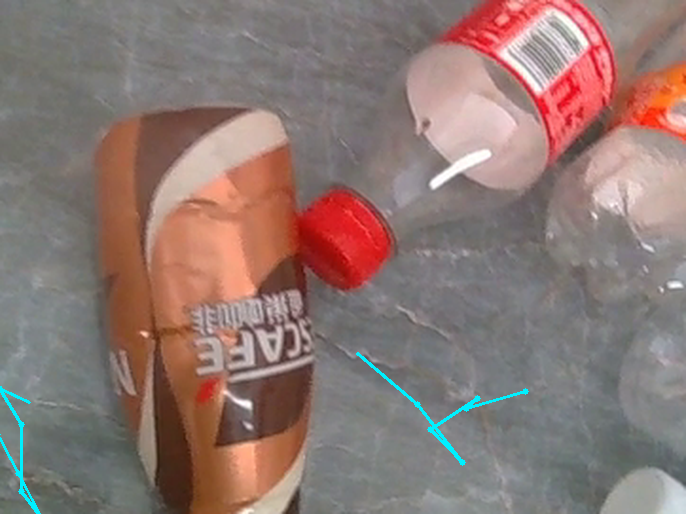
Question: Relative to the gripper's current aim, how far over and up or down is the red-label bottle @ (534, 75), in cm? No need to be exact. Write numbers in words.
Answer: six centimetres to the right, zero centimetres up

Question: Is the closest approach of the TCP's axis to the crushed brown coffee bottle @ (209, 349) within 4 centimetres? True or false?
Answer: false

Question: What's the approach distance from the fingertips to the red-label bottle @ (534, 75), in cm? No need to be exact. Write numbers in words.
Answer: seventeen centimetres

